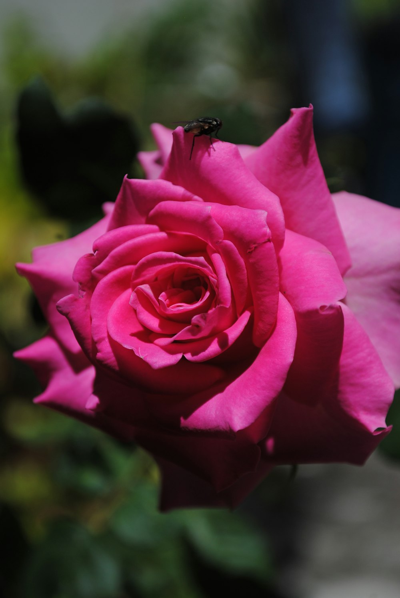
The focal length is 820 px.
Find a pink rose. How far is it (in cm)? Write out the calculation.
Position in the image: (227, 314)
Endpoints: (38, 371), (397, 263)
Apparent size = sqrt((397 - 38)^2 + (371 - 263)^2) = 375 px
Actual size: about 8.7 cm
Depth = focal length * actual size / apparent size = 820 * 8.7 / 375 = 19.0 cm
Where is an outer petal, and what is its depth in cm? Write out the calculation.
Position in the image: (312, 314)
Endpoints: (309, 238), (317, 400)
Apparent size = sqrt((317 - 309)^2 + (400 - 238)^2) = 162 px
Actual size: about 3.7 cm
Depth = focal length * actual size / apparent size = 820 * 3.7 / 162 = 18.7 cm
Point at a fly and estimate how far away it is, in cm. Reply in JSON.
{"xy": [203, 128], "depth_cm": 19.4}
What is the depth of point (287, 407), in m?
0.200
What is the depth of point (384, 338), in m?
0.202
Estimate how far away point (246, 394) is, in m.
0.179
